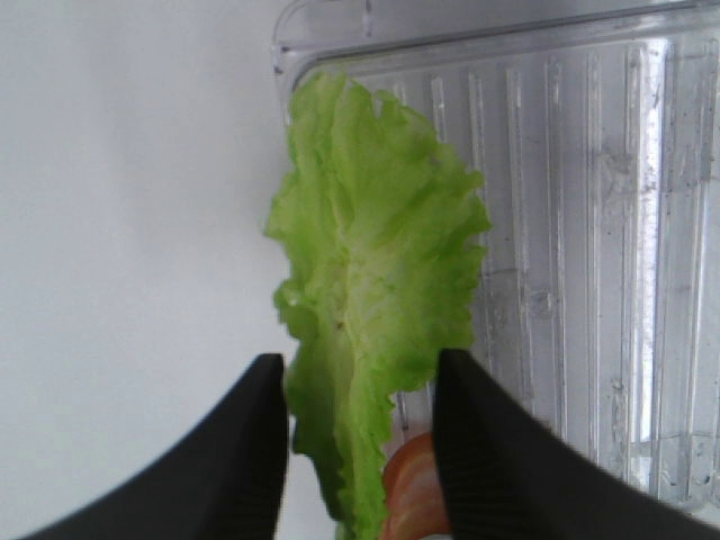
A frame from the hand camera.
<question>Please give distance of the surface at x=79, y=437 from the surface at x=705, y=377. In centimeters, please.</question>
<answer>Just about 22.3 cm.</answer>
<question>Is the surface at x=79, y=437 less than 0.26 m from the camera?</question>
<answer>Yes.</answer>
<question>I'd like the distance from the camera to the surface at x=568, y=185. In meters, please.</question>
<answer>It's roughly 0.174 m from the lens.</answer>
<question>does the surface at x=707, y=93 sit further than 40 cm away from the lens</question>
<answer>No.</answer>
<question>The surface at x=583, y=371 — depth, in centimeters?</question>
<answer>19.4 cm.</answer>
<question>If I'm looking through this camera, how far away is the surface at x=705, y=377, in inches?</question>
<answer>That's 7.5 in.</answer>
